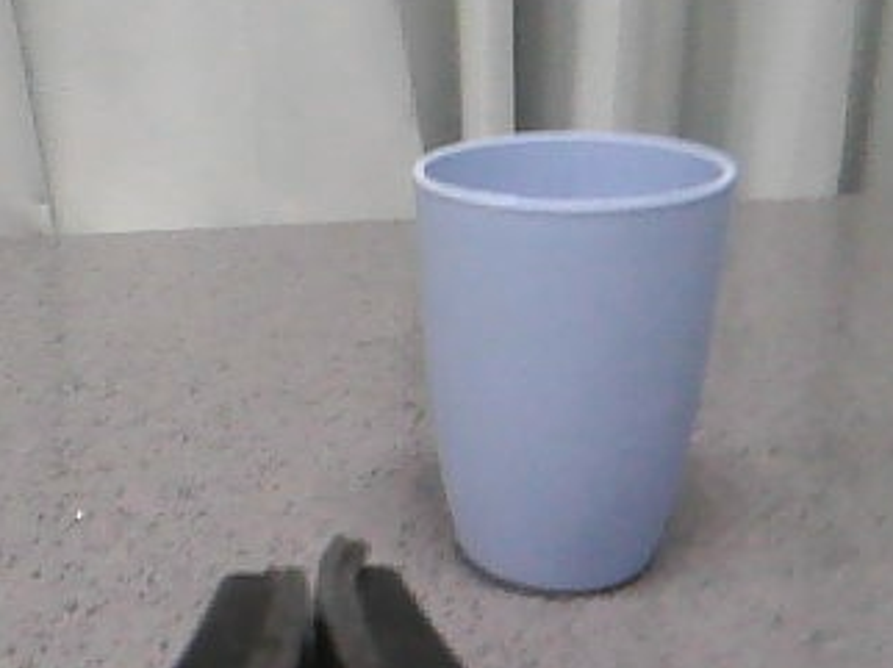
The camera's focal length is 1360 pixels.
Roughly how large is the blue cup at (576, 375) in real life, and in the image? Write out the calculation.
Real size ≈ 12.2 cm
Opposite edges: (576, 134), (576, 589)
Size in the image = 589 − 134 = 455 px
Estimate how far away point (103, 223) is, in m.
0.697
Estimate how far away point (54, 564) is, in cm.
37.4
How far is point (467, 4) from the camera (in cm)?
67.8
